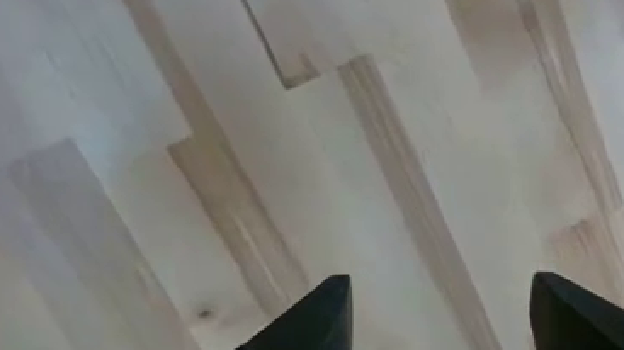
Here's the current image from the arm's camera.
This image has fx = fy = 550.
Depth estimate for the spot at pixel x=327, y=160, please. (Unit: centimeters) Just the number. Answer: 26
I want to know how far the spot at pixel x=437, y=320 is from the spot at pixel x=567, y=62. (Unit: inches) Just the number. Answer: 6
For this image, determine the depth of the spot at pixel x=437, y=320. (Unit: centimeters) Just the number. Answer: 28
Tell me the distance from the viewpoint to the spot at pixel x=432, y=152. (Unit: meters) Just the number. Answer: 0.27
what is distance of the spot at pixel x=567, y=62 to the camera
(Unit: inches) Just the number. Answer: 11
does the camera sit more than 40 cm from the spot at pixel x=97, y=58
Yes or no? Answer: no
